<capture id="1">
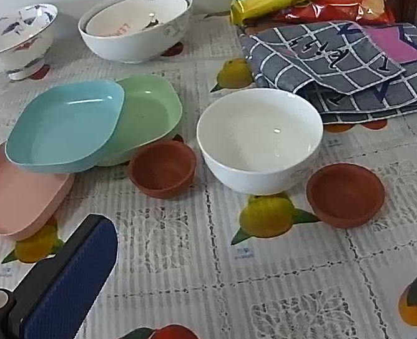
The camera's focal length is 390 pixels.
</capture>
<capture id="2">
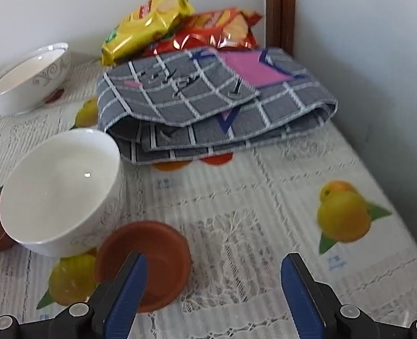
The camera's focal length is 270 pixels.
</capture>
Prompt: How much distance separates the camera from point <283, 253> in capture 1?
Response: 0.333 meters

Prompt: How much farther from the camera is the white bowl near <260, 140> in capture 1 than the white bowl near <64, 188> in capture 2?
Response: 0.167 meters

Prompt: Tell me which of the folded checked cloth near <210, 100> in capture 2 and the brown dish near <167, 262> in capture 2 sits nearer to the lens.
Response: The brown dish

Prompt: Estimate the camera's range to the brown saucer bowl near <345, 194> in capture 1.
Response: 0.348 meters

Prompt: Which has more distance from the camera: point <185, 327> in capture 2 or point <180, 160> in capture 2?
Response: Point <180, 160> in capture 2

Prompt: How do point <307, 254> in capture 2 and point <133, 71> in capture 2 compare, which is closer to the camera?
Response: Point <307, 254> in capture 2

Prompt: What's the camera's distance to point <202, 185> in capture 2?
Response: 0.255 meters

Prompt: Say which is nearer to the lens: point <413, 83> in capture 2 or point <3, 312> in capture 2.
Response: Point <3, 312> in capture 2

